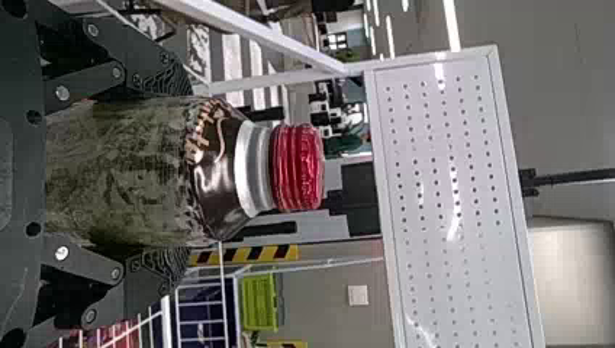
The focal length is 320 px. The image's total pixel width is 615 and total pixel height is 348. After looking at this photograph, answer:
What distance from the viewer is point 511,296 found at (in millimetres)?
418

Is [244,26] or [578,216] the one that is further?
[578,216]

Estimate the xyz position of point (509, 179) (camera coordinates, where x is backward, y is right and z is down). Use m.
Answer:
(-0.431, 0.279, 0.009)

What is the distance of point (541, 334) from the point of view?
41.0 centimetres

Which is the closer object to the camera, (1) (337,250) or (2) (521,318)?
(2) (521,318)

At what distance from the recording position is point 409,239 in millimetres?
440

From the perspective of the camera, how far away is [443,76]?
17.81 inches

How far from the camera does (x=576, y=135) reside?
6.665ft

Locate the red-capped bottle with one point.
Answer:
[131,170]

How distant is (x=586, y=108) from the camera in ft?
6.40

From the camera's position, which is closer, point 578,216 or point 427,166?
point 427,166

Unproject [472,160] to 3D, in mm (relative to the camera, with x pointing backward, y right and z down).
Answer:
(-437, 230, -18)

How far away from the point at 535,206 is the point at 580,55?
111.5cm

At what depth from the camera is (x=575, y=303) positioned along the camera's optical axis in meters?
1.82

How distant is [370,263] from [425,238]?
166.0cm

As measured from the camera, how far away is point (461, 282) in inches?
16.83

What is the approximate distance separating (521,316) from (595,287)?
2025 millimetres

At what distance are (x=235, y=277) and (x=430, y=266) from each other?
1.54 metres
